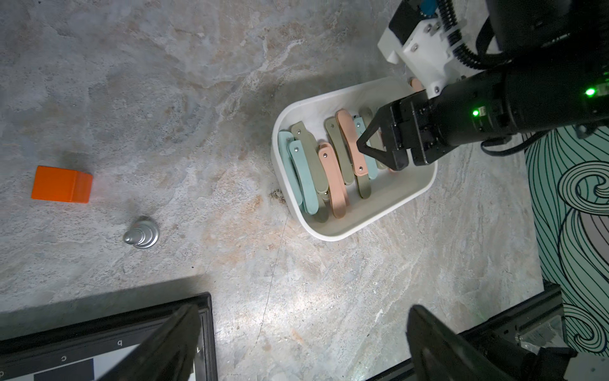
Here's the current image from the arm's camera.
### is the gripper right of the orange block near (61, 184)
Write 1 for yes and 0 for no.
1

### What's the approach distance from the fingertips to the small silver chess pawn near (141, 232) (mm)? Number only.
112

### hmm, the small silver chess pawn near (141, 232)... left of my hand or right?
left

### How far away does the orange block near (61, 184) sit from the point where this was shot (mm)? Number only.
197

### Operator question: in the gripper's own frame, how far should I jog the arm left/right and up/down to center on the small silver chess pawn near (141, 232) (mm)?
left 159, down 40

